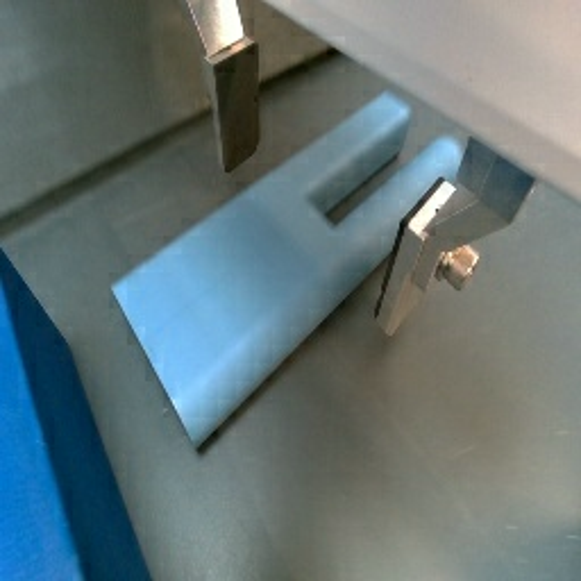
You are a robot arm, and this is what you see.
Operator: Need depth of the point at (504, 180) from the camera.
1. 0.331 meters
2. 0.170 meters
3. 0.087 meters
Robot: 3
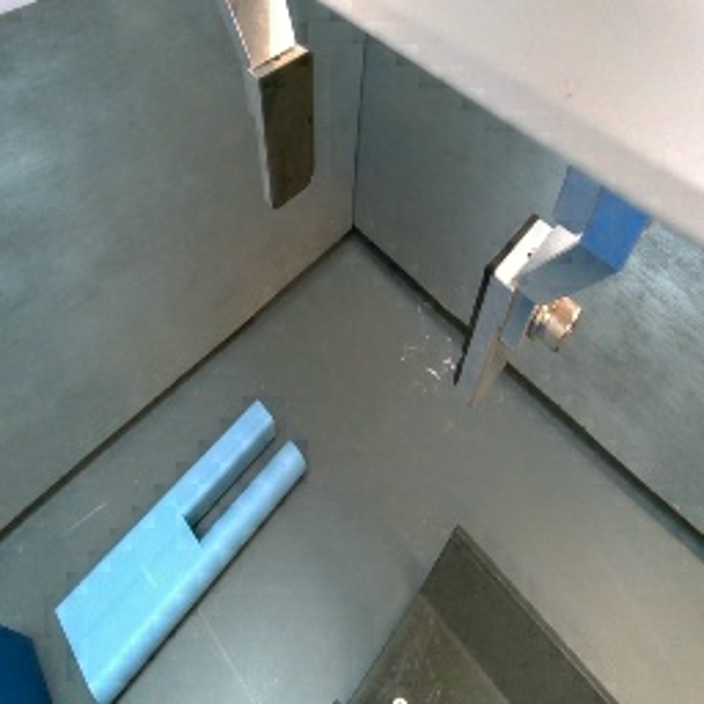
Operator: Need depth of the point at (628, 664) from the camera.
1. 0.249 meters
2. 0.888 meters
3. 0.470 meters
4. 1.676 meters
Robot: 1
